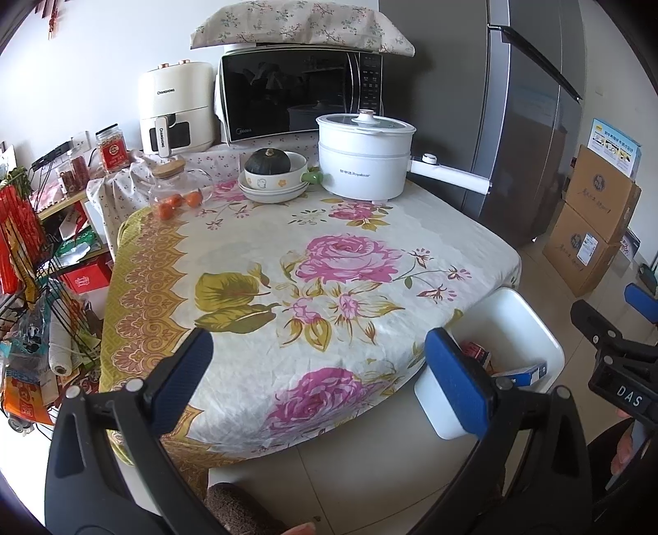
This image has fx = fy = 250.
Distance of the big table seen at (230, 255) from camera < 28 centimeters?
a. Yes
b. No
b. No
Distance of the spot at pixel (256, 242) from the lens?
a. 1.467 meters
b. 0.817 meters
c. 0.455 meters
c. 0.455 meters
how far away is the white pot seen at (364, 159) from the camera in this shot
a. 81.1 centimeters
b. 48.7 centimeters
b. 48.7 centimeters
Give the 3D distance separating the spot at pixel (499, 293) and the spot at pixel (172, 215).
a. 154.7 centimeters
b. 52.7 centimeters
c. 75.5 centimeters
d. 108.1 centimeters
c. 75.5 centimeters
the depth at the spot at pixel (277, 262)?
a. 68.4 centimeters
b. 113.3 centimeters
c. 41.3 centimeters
c. 41.3 centimeters
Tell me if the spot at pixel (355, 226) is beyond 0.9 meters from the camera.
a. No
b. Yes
a. No
